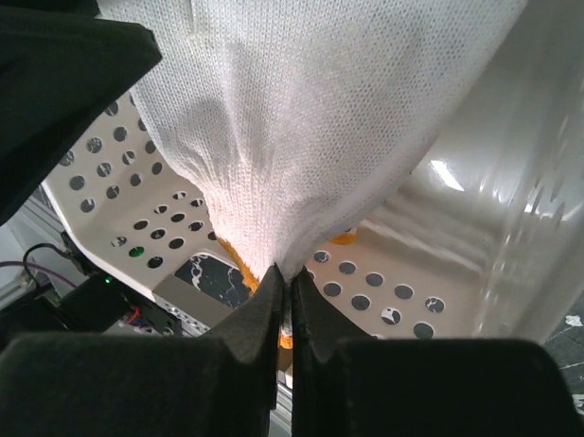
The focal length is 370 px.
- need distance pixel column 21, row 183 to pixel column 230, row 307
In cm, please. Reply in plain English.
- The distance of pixel column 21, row 183 from pixel column 230, row 307 is about 9.7 cm.
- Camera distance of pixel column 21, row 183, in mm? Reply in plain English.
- Measured from the camera, pixel column 21, row 183 is 110 mm away.
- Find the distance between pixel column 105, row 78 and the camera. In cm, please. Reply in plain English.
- In camera coordinates, pixel column 105, row 78 has a depth of 11.0 cm.
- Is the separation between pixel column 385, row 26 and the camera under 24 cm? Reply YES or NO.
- YES.
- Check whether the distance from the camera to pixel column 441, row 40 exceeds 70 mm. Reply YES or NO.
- YES.
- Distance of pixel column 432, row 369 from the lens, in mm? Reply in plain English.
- Pixel column 432, row 369 lies at roughly 31 mm from the camera.
